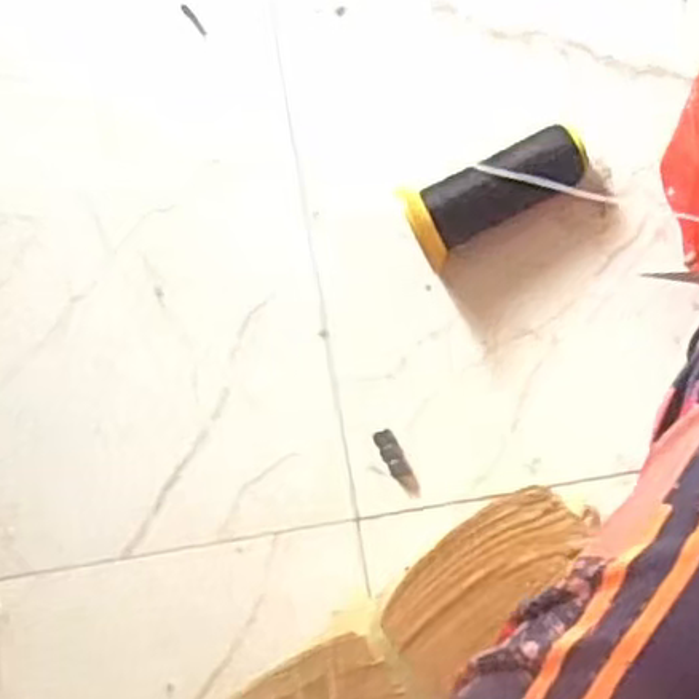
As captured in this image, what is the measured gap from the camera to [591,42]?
71.9cm

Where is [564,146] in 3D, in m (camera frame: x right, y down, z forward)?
(0.141, -0.132, 0.677)

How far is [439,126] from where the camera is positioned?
73.3cm

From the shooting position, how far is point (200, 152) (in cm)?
79.1

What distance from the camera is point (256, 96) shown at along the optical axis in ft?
2.566

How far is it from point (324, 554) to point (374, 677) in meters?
0.184

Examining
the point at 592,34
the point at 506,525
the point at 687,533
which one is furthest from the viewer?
the point at 592,34

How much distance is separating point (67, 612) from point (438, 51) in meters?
0.479

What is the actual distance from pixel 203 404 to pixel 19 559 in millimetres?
175

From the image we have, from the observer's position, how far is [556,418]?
0.696 m

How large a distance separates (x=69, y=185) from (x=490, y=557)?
17.87 inches

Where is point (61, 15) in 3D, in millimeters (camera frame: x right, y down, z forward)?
(-209, -246, 833)

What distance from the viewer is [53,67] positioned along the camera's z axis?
826mm

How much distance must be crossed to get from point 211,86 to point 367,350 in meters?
0.226

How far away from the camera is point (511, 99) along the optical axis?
28.23 inches

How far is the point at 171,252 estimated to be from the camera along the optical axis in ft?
2.595

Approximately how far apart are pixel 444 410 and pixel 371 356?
0.213 feet

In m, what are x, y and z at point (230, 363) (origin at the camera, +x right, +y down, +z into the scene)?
(-0.083, 0.011, 0.765)

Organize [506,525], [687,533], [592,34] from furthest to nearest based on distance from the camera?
[592,34], [506,525], [687,533]

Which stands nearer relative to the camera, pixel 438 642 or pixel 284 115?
pixel 438 642

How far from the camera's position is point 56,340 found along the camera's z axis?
0.804 metres

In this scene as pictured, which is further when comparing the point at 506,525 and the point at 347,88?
the point at 347,88

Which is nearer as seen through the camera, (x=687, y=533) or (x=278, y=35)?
(x=687, y=533)
